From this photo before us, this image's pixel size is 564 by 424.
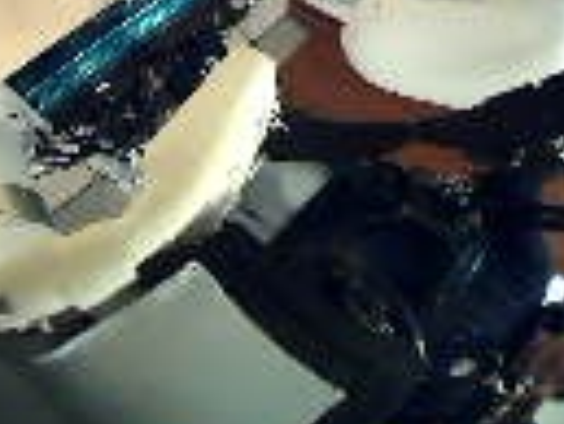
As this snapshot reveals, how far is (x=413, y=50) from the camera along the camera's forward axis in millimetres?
222

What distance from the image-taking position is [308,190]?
2.635 feet

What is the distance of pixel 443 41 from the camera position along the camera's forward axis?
20.8 centimetres

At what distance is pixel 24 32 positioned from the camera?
0.778 ft

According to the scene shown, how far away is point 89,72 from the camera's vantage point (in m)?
0.39

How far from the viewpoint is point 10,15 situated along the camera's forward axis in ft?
0.70
